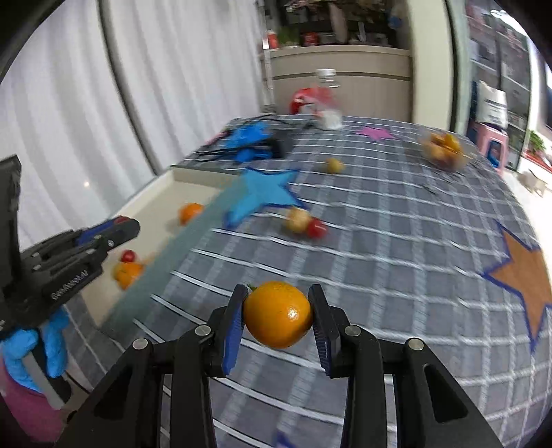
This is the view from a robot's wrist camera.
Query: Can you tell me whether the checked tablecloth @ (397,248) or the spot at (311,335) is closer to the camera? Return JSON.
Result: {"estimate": "spot at (311,335)"}
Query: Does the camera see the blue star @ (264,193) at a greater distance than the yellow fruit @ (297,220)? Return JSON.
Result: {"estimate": true}
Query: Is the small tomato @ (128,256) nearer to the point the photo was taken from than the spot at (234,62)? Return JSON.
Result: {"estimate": true}
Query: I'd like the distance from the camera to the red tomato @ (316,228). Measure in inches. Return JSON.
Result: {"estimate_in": 8.7}
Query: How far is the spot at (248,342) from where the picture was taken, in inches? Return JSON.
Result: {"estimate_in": 6.4}
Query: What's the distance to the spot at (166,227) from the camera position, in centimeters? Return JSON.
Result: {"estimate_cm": 29.1}
